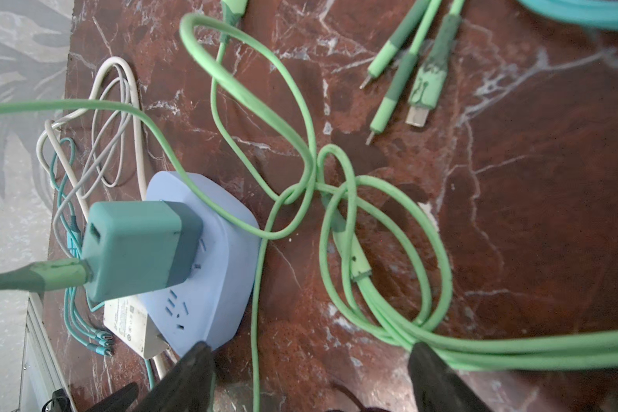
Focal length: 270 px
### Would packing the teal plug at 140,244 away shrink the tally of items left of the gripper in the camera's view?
yes

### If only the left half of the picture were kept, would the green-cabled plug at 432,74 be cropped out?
yes

